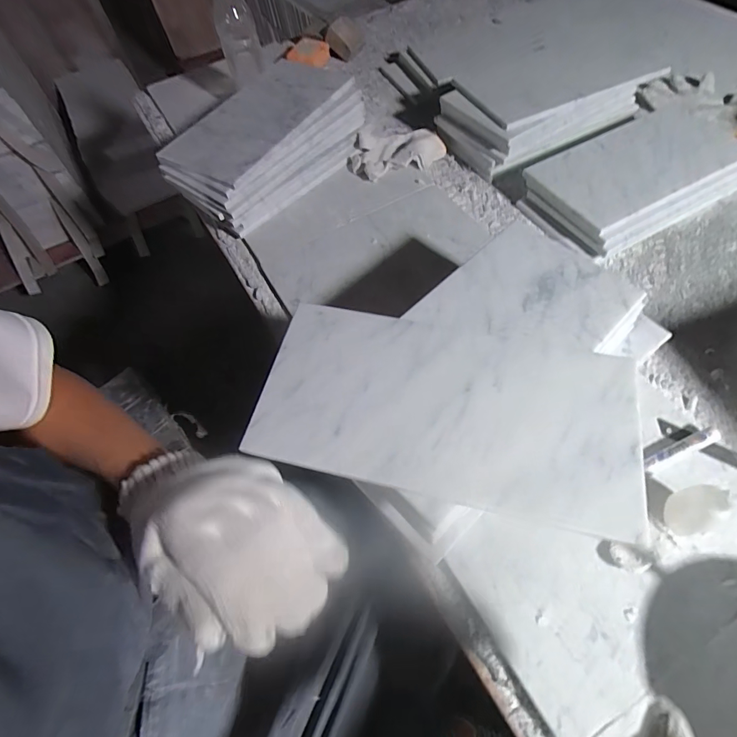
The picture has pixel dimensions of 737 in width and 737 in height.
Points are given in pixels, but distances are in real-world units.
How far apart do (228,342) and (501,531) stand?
64.48 inches

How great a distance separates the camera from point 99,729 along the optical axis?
0.215 m

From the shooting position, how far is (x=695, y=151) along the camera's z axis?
0.606m

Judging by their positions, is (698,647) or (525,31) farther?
(525,31)

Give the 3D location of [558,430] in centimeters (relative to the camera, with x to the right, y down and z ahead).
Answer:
(14.9, 4.9, 32.3)

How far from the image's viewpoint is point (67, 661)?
8.12 inches

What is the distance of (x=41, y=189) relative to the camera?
146.9 centimetres

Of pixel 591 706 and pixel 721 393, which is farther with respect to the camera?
pixel 721 393

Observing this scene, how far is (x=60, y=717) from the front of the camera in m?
0.194

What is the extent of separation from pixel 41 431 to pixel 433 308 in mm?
346

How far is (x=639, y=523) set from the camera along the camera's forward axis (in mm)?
288

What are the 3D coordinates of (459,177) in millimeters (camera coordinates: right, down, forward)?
(150, -316, 681)

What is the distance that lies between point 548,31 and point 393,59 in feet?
1.237

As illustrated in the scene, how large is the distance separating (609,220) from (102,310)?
189.0cm

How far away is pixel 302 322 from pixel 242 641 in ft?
0.836

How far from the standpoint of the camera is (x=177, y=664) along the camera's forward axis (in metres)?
0.313

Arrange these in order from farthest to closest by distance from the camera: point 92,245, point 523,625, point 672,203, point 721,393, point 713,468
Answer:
point 92,245, point 672,203, point 721,393, point 713,468, point 523,625

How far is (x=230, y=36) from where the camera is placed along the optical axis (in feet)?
2.279

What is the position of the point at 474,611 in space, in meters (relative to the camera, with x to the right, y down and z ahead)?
(0.097, 0.223, 0.377)

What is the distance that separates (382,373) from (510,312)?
14.0 centimetres

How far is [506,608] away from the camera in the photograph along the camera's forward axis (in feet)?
1.208

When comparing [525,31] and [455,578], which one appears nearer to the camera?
[455,578]

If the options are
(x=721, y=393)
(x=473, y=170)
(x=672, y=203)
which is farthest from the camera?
(x=473, y=170)
